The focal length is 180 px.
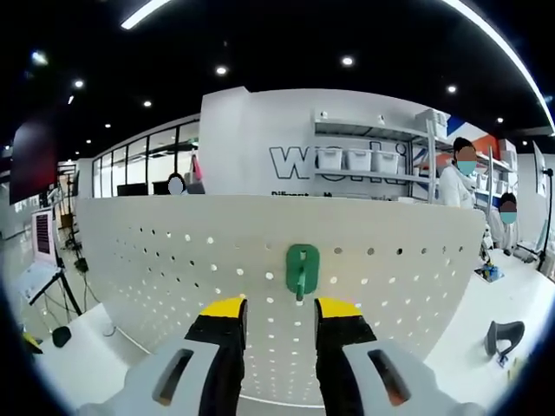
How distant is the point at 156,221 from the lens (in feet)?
0.52

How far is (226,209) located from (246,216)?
0.02 metres

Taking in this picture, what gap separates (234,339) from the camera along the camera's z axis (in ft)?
0.20

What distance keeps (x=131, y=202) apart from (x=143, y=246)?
55mm

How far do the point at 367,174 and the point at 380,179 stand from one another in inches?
25.11

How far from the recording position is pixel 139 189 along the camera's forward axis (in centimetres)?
218.2

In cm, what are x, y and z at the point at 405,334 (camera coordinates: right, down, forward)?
(13.7, 13.1, 13.4)

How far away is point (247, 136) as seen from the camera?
2.48 metres

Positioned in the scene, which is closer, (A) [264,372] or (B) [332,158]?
(A) [264,372]

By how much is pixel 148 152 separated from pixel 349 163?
4331 mm

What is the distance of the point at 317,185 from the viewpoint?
2443mm

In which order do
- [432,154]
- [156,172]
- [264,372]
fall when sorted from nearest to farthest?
[264,372]
[432,154]
[156,172]

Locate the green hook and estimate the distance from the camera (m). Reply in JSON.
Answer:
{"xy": [303, 269], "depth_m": 0.137}

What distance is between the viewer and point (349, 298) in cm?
13.7

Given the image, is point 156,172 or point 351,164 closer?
point 351,164

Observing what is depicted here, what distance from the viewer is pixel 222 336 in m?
0.06

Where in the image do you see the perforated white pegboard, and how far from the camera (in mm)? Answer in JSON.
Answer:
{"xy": [156, 260], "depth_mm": 171}

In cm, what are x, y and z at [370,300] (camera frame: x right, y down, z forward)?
(7.9, 7.5, 13.3)

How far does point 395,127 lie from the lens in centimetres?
169.4
